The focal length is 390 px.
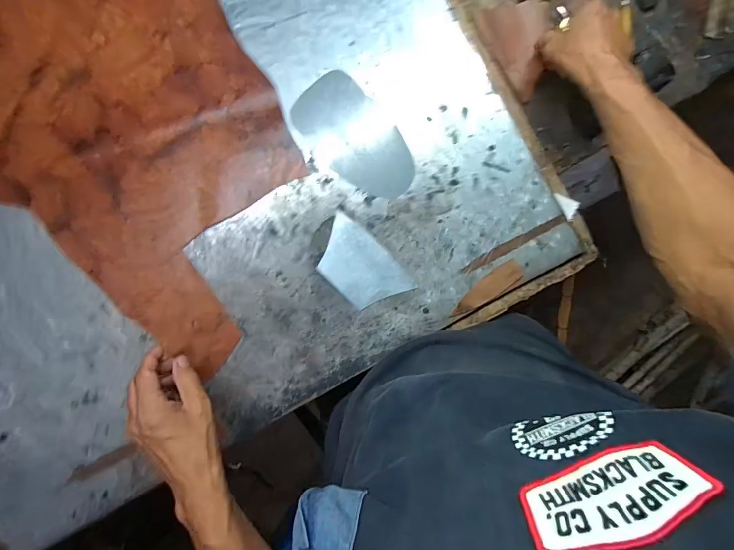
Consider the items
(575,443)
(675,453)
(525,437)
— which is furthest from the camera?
(525,437)

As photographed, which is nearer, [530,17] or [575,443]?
[575,443]

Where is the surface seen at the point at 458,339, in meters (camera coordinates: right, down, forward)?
(0.098, 0.069, 0.420)

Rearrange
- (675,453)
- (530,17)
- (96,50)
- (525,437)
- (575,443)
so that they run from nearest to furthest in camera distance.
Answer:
(675,453) < (575,443) < (525,437) < (96,50) < (530,17)

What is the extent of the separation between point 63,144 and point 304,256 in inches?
11.83

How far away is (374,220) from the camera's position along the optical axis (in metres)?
0.470

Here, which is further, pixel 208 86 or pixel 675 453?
pixel 208 86

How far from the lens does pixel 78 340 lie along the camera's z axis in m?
0.451

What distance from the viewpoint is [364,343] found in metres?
0.472

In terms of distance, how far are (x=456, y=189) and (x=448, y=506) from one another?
34.1 centimetres

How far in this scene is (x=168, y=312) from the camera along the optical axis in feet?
1.506

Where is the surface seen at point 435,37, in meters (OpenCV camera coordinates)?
(0.083, -0.287, 0.462)

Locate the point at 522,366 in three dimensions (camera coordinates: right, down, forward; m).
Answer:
(0.140, 0.083, 0.356)

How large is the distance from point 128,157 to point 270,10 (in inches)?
9.51

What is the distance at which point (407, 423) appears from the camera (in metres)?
0.328

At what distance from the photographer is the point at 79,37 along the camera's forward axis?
428 millimetres

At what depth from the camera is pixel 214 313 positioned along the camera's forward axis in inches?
17.98

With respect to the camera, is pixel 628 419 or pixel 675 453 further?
pixel 628 419

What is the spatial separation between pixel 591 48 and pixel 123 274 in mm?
568

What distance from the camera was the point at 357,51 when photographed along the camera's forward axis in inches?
18.24

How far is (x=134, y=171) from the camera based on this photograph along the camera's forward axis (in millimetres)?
448

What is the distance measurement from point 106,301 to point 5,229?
136 millimetres

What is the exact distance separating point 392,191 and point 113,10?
0.380 m
